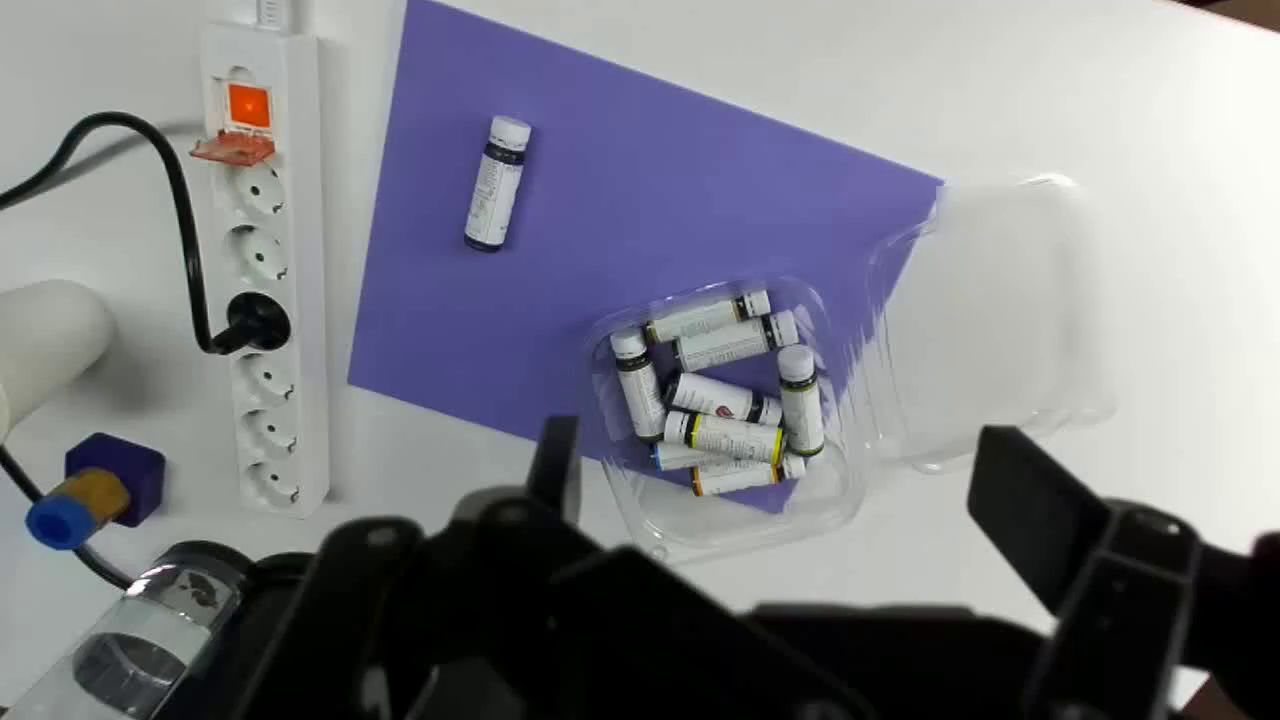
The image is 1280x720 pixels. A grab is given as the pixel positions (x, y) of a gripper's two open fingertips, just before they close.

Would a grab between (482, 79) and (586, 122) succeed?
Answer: No

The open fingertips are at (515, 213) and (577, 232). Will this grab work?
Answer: No

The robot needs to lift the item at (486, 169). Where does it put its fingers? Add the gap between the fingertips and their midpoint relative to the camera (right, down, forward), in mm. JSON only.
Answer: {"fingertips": [[464, 171], [536, 195]], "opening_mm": 45, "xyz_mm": [-88, -110, 449]}

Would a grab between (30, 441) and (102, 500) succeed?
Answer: No

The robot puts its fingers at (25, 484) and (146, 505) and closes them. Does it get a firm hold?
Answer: Yes

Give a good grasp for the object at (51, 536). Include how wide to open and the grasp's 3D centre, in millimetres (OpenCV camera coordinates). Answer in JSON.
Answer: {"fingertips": [[50, 472], [123, 530]], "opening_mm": 62, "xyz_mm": [-401, 100, 529]}

